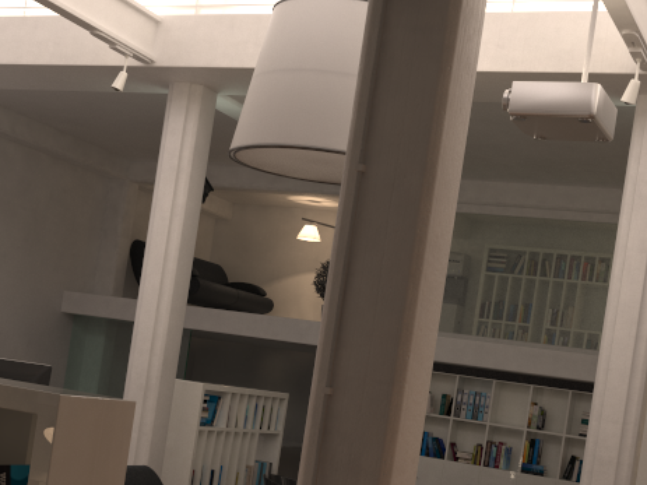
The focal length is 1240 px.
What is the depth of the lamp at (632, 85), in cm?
973.1
